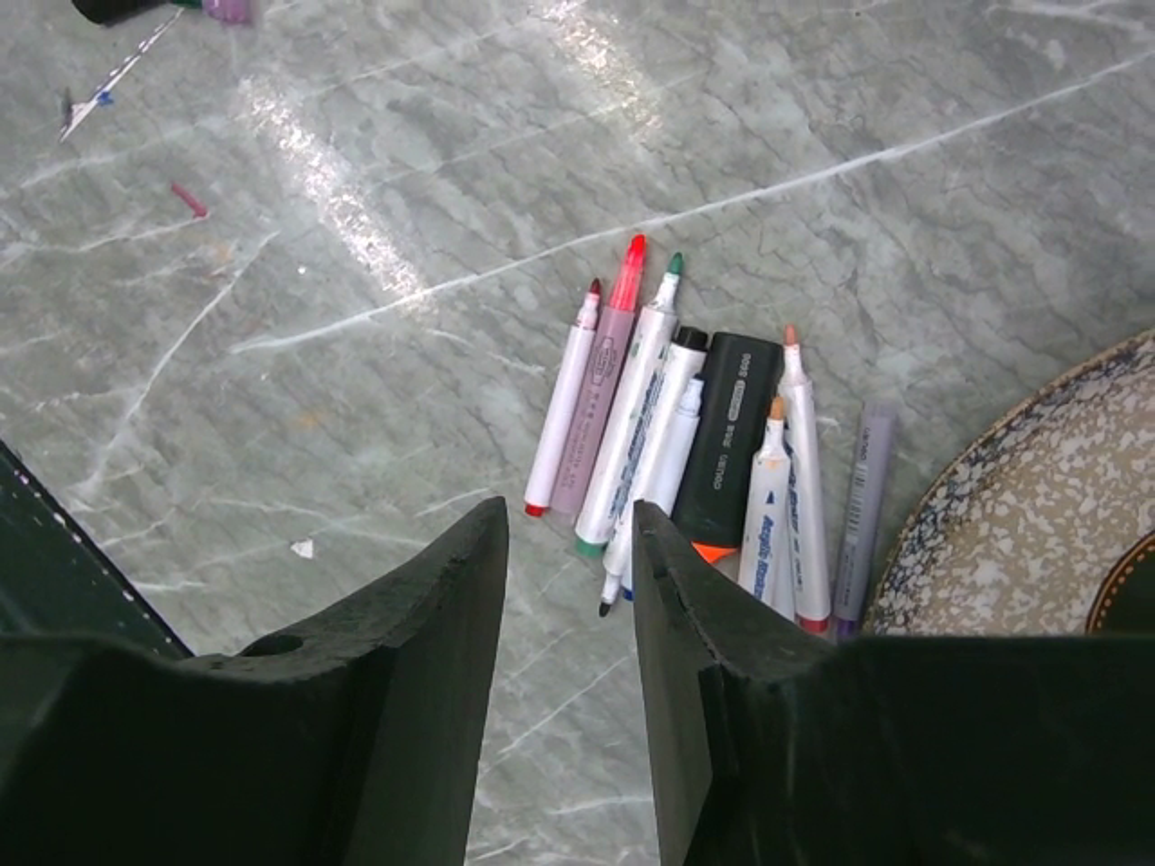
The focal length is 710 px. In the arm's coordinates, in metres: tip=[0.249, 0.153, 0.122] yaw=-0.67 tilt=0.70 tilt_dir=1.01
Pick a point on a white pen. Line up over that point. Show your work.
White pen: pixel (560, 415)
Going straight down, the gripper lands at: (606, 428)
Gap right in the image ≈ -0.016 m
Gap up in the image ≈ 0.004 m
Image right, in the arm's axes = (cos(yaw), sin(yaw)) = (cos(-0.67), sin(-0.67)) = (0.784, -0.621)
Image up, in the arm's axes = (-sin(yaw), cos(yaw)) = (0.621, 0.784)
Move = gap right × image right + gap up × image up = -0.016 × (0.784, -0.621) + 0.004 × (0.621, 0.784) = (-0.010, 0.013) m
Target = tip + move = (0.249, 0.153) + (-0.010, 0.013) = (0.239, 0.166) m
Distance to move = √((-0.010)² + 0.013²) = 0.016 m
Lined up before the move (within 0.02 m)? 0.016 < 0.02, so yes
